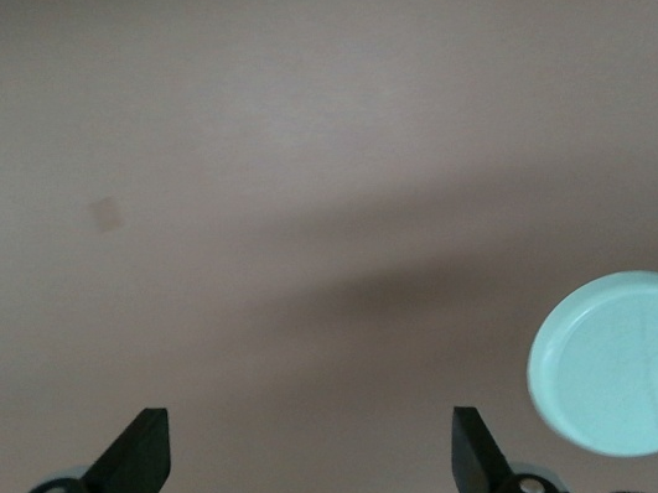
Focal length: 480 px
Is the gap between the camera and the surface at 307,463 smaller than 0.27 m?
no
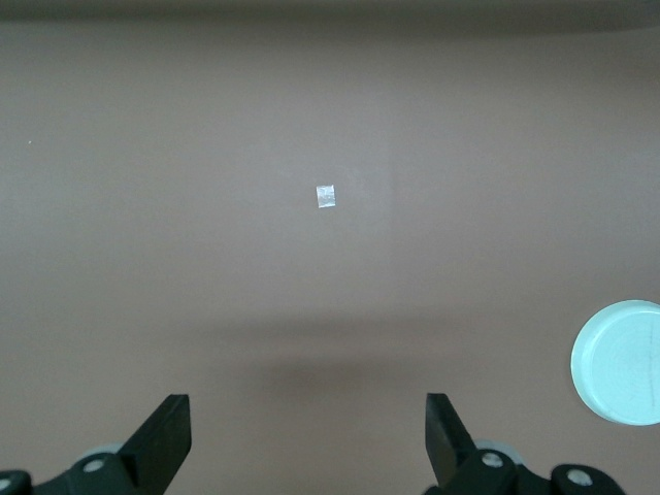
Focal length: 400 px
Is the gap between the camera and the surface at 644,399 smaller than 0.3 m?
no
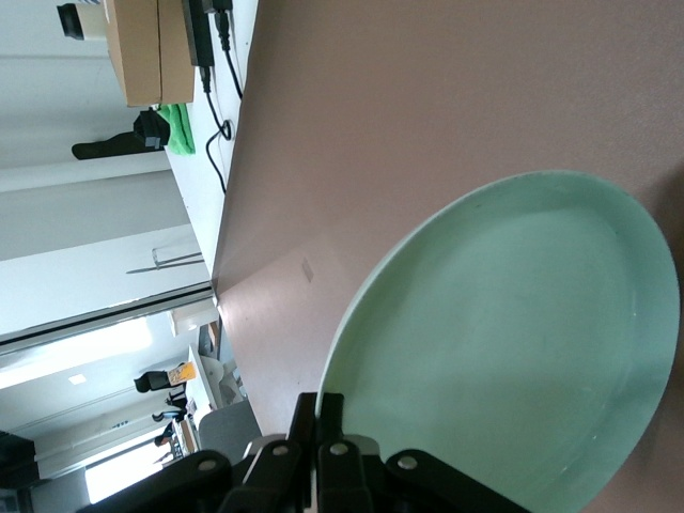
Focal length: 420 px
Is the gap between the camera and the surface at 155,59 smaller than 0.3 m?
no
